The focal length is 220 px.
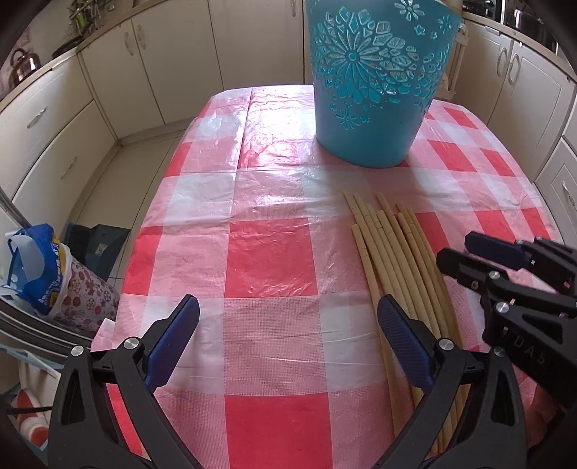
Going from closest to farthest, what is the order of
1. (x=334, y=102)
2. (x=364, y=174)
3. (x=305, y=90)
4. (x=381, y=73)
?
1. (x=381, y=73)
2. (x=334, y=102)
3. (x=364, y=174)
4. (x=305, y=90)

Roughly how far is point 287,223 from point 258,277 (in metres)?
0.044

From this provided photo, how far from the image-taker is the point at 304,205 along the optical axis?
16.3 centimetres

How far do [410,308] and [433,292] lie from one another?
0.074ft

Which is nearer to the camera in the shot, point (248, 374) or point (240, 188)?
point (248, 374)

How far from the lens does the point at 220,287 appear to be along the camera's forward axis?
0.129 metres

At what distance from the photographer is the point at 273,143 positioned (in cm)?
20.7

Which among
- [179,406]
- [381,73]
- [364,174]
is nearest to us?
[179,406]

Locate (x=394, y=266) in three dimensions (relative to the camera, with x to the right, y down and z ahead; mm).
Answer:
(71, 21, 134)

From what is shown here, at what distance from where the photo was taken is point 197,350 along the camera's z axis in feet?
0.350

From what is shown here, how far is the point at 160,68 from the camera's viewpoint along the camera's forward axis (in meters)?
0.683

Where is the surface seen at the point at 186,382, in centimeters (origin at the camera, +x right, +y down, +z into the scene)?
(-5.6, 8.4, 9.5)

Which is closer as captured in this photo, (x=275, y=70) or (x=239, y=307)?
(x=239, y=307)

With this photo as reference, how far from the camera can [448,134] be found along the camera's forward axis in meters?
0.228

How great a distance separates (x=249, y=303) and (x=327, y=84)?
16.8 cm

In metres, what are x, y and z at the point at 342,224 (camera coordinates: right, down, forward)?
(0.039, -0.007, 0.154)

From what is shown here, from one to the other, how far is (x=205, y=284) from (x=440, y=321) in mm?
154

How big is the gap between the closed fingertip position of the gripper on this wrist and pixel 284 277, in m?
0.009

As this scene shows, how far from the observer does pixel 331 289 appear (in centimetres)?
12.8

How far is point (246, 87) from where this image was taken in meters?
0.850

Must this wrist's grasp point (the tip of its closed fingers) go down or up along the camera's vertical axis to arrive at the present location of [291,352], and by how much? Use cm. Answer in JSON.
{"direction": "down", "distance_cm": 2.9}

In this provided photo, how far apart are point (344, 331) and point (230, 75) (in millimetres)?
1061

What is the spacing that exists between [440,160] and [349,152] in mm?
118

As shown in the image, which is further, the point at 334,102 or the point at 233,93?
the point at 233,93

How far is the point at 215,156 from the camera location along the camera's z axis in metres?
0.199

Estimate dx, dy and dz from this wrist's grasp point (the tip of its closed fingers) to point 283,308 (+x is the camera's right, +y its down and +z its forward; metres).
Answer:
(-0.002, 0.007, -0.008)

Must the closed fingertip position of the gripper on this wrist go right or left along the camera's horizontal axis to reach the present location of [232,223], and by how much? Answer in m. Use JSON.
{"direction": "left", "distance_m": 0.039}
